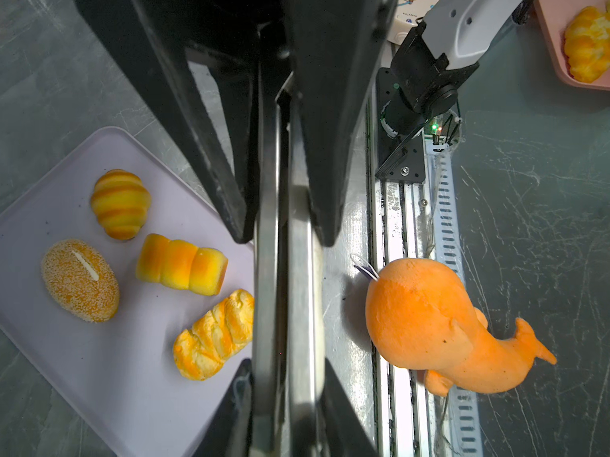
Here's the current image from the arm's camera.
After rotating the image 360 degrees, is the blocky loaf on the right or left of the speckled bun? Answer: Right
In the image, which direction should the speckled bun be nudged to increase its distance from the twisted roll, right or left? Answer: Left
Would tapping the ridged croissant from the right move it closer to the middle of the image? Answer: No
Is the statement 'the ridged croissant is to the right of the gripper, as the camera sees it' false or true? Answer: False
